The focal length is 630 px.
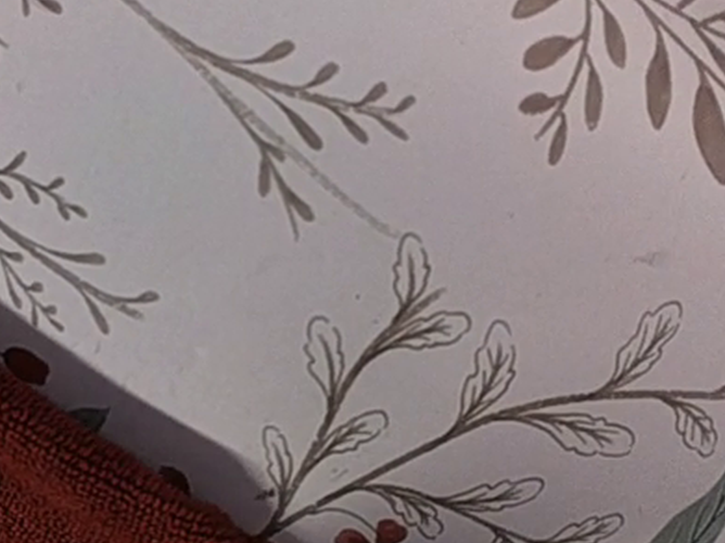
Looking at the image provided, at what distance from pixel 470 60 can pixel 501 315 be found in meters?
0.034

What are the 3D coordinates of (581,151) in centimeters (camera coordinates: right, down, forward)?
(3.0, -1.6, 8.1)

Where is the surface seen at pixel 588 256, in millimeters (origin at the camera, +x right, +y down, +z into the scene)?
(31, -2, 83)

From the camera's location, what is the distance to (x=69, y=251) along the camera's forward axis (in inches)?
3.39

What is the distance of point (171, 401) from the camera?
0.089 meters

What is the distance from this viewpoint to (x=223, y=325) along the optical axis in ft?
0.284

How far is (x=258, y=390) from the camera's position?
0.289 feet

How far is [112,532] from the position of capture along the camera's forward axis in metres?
0.087

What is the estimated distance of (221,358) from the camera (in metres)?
0.087

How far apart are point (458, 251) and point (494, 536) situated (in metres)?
0.044

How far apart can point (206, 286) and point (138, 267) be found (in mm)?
11

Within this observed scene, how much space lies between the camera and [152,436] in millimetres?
90

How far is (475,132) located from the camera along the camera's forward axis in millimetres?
81

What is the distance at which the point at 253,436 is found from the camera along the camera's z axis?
0.292 feet

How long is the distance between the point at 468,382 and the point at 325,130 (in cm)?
3.9

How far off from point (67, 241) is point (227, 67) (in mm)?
35

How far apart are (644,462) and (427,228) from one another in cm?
4.9

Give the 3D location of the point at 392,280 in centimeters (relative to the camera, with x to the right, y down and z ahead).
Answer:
(0.4, 0.1, 8.5)
